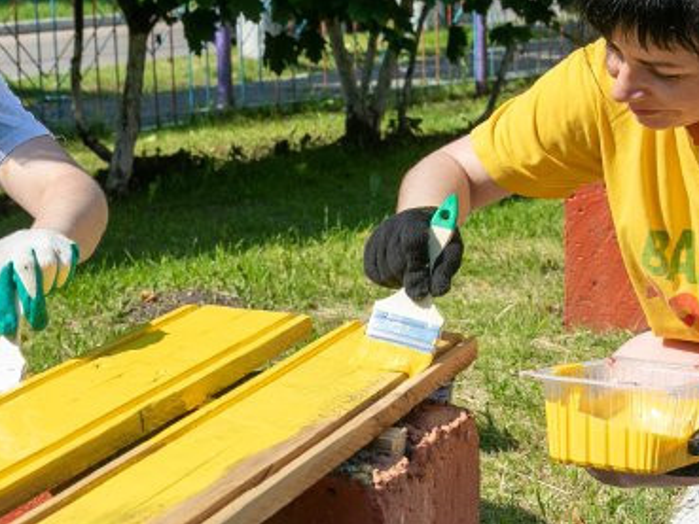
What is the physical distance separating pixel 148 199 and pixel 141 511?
5.64m

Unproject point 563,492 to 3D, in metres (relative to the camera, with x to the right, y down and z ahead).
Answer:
(0.46, 0.50, 3.53)

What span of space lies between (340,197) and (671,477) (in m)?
4.91

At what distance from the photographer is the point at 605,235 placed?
4.77 m

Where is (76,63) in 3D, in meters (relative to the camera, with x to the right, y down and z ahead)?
(-1.35, -0.98, 7.99)

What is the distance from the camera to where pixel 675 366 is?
2591mm

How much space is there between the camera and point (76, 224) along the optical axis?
8.92 ft

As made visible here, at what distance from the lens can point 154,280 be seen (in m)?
5.46

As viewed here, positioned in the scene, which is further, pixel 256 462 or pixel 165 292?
pixel 165 292

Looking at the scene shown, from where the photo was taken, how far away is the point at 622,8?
241 cm

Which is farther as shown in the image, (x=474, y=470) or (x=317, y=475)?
(x=474, y=470)

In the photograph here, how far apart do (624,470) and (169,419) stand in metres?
0.69

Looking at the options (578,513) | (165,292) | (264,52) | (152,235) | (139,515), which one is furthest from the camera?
(264,52)

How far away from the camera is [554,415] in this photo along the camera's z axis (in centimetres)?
248

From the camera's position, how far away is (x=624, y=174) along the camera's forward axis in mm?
2819

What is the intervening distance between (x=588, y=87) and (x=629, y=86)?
0.97 ft

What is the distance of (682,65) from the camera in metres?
2.42

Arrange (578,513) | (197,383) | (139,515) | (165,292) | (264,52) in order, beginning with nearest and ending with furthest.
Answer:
(139,515) → (197,383) → (578,513) → (165,292) → (264,52)

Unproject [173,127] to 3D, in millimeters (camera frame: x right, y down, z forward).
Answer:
(-1229, -939, 11284)

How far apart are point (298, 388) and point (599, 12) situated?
0.74 m

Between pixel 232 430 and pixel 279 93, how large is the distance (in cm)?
1065

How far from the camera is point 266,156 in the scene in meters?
9.22
